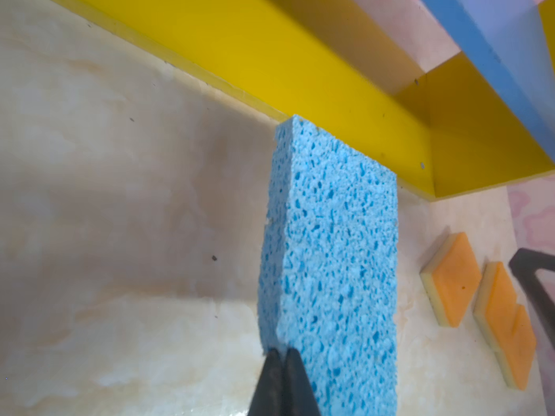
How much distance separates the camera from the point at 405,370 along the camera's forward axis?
0.278 metres

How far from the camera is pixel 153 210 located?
17.0cm

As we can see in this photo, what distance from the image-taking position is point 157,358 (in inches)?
6.13

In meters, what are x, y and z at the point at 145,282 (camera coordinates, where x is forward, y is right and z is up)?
(0.160, -0.079, -0.042)

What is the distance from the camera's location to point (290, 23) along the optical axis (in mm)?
262

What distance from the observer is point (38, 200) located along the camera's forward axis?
0.140 metres

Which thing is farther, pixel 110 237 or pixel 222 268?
pixel 222 268

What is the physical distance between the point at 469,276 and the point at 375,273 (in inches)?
12.58

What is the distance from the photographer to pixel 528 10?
0.269 m

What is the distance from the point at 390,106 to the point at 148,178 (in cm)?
30.2

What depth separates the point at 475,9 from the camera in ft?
0.500

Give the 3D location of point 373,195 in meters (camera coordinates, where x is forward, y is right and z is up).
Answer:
(0.136, 0.049, 0.006)

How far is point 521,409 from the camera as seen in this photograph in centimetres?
41.7

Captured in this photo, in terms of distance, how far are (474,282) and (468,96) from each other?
0.775 ft

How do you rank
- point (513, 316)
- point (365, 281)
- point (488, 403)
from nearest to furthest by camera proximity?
point (365, 281) → point (488, 403) → point (513, 316)

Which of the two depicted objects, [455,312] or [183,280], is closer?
[183,280]

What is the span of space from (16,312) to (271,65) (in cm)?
23.0

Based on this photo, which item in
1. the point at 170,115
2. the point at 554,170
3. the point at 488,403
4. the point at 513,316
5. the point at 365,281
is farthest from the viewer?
the point at 513,316

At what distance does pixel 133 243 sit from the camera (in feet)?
0.526

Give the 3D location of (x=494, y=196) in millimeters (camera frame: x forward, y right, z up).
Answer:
(535, 444, 22)

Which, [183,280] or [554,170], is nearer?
[183,280]

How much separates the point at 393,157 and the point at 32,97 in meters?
0.324
